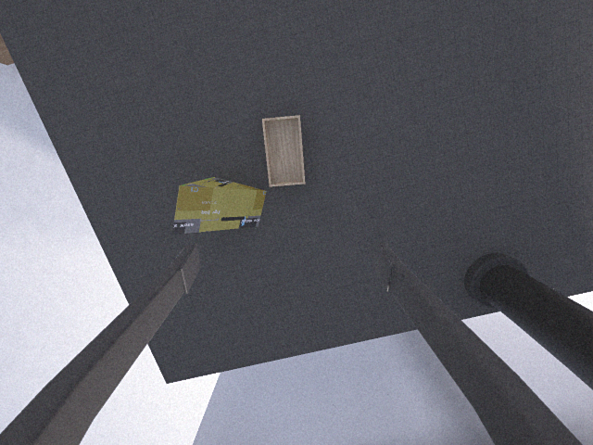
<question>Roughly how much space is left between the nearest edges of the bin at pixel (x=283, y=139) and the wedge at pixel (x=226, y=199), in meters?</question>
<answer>0.01 meters</answer>
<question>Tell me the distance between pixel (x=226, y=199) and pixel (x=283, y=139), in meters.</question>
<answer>0.12 meters</answer>
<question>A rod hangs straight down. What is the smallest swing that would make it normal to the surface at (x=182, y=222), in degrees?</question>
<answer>55°</answer>
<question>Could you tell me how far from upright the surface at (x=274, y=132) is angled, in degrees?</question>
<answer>90°</answer>
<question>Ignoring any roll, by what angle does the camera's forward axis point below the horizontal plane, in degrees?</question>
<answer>76°</answer>
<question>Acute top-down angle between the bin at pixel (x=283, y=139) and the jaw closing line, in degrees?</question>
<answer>85°</answer>
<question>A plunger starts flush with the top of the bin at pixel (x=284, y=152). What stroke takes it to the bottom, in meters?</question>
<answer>0.02 meters</answer>
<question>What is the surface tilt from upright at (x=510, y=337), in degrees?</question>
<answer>0°</answer>
